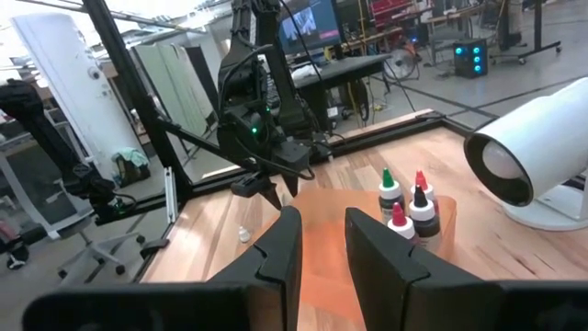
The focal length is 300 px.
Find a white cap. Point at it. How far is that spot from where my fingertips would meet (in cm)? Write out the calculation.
Where the fingertips would meet: at (323, 218), depth ~ 10.9 cm
White cap: at (421, 212), depth ~ 34.0 cm
Ahead = object depth - fingertip depth = 34.0 - 10.9 = 23.1 cm
Right of the fingertips ~ 13.4 cm
Down from the fingertips ~ 3.4 cm
Total distance = sqrt(ahead**2 + right**2 + down**2) = sqrt(23.1**2 + 13.4**2 + 3.4**2) = 26.9 cm
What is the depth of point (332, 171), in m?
0.731
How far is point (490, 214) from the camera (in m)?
0.437
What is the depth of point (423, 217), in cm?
34.1
